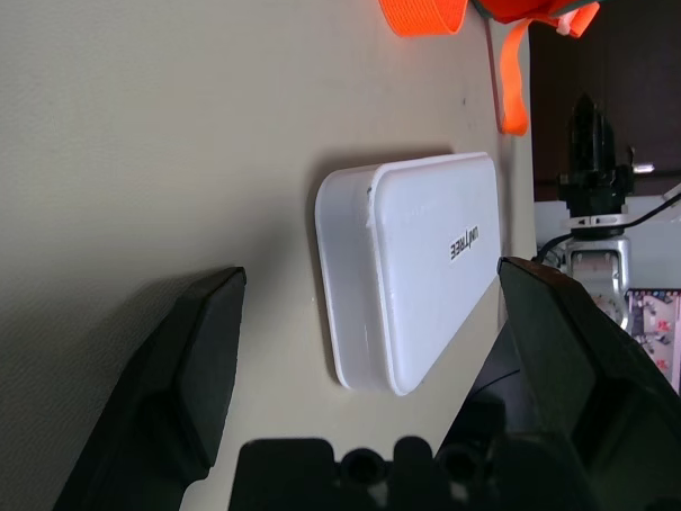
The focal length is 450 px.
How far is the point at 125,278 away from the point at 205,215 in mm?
29

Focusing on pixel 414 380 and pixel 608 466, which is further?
pixel 414 380

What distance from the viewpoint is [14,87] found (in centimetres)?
8.2

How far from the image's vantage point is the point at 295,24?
154mm

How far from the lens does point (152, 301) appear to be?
0.107m

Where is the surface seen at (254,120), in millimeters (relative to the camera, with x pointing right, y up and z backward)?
(-26, 41, -137)

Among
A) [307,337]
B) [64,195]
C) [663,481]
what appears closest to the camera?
[663,481]

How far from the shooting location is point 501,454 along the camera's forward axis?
2.50 inches

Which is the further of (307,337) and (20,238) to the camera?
(307,337)

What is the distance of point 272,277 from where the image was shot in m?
0.146

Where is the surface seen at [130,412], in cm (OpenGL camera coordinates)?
(-3.4, -2.6, -7.1)

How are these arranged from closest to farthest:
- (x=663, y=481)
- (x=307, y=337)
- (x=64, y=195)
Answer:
(x=663, y=481) < (x=64, y=195) < (x=307, y=337)

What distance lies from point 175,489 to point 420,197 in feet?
0.432

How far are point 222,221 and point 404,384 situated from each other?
0.297ft

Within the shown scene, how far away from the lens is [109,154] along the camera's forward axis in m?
0.098

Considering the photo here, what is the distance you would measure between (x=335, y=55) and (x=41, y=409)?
153 millimetres

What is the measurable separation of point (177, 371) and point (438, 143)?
23.6 cm

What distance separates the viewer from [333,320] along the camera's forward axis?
6.55 inches

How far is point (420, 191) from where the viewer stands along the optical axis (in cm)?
17.7

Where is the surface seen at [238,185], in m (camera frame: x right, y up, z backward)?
(-0.030, 0.021, -0.131)

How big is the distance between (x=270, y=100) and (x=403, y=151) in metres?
0.102

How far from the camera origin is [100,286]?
9.6 centimetres

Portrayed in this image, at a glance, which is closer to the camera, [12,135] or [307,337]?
[12,135]
